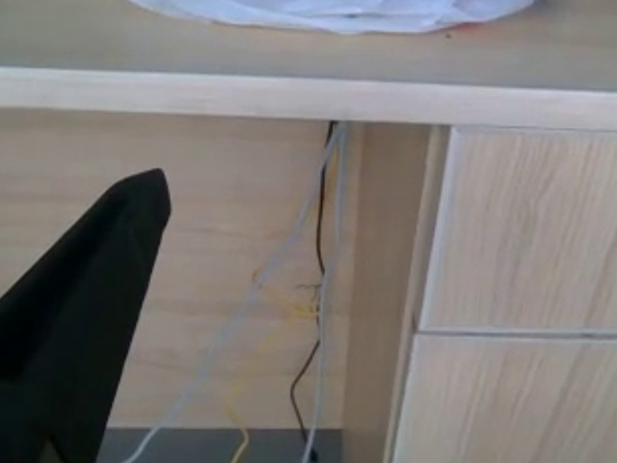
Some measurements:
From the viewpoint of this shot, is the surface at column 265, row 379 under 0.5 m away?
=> no
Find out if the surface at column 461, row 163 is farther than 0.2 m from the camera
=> yes
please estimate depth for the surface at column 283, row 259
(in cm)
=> 94.1 cm
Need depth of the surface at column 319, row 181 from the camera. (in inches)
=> 33.7 in
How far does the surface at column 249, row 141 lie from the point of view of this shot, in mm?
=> 835 mm
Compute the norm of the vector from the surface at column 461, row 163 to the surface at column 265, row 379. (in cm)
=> 89.8 cm
